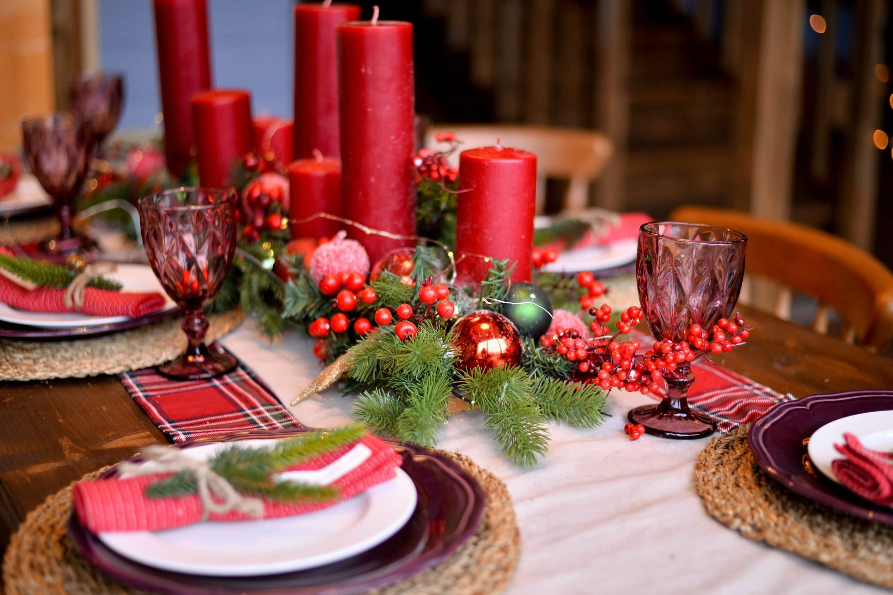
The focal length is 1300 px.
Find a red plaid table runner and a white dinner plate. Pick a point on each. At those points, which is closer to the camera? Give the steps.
Red plaid table runner: at (208, 403), depth ≈ 116.3 cm
White dinner plate: at (274, 533), depth ≈ 87.7 cm
Compare the depths: 87.7 < 116.3
Closer: white dinner plate
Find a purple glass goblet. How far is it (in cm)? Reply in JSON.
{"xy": [681, 303], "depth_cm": 106.7}
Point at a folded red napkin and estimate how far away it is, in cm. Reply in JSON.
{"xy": [189, 508], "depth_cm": 87.1}
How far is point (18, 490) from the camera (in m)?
0.988
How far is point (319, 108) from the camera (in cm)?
148.1
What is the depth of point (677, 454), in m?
1.057
